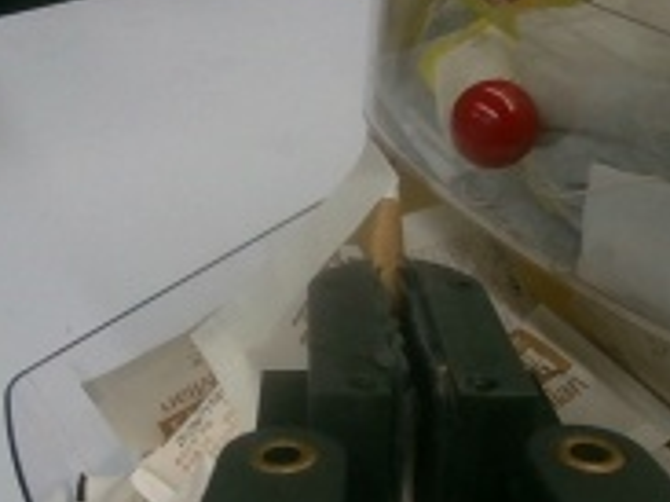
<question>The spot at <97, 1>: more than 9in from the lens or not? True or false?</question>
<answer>true</answer>
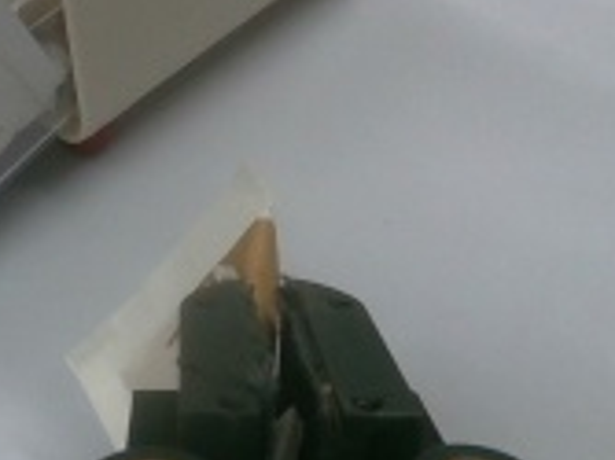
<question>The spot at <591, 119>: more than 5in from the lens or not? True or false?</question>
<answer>true</answer>
